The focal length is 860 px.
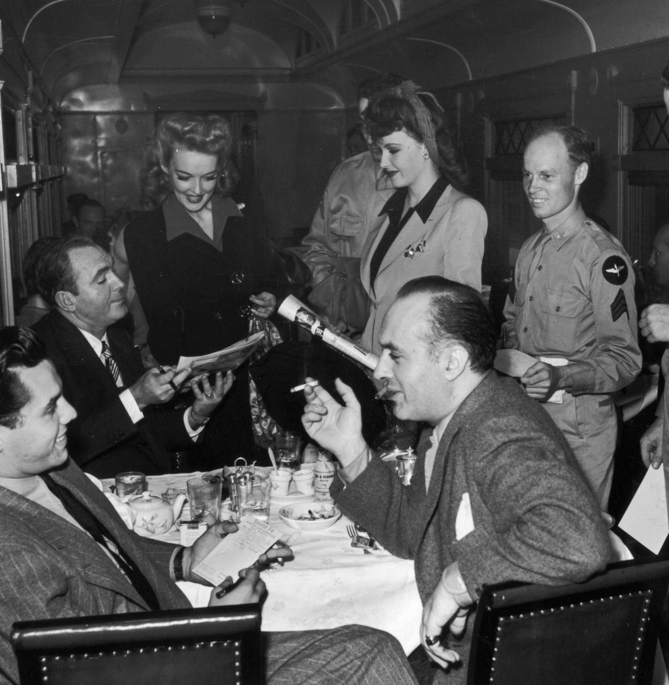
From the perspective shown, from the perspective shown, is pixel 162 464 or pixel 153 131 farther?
pixel 153 131

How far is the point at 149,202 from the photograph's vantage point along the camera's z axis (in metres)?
3.74

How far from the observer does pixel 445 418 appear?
1851 mm

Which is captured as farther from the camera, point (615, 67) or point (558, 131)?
point (615, 67)

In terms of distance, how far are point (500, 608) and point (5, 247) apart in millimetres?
2700

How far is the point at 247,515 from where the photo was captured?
222 centimetres

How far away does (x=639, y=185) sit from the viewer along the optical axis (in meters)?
3.69

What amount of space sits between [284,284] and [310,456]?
1.38m

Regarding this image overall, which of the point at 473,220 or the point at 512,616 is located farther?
the point at 473,220

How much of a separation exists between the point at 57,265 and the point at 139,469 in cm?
72

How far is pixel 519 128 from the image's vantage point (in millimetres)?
4087

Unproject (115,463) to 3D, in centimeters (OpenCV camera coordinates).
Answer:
(-71, 39, 279)

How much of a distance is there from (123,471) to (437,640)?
4.62 ft

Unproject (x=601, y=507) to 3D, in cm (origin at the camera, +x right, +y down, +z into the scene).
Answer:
(93, 58, 297)

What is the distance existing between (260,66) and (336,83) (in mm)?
361

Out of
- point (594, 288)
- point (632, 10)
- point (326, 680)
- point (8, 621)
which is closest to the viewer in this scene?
point (8, 621)

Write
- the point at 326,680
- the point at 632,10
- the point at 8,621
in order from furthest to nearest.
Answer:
the point at 632,10 > the point at 326,680 > the point at 8,621

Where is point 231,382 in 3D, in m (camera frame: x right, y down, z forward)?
(-0.37, 0.14, 3.05)

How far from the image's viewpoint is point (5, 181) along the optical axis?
3445mm

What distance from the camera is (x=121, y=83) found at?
393 cm

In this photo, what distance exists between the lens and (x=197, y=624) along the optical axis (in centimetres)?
147

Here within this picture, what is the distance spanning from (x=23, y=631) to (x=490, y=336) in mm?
1042

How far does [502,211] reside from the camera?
13.5 ft
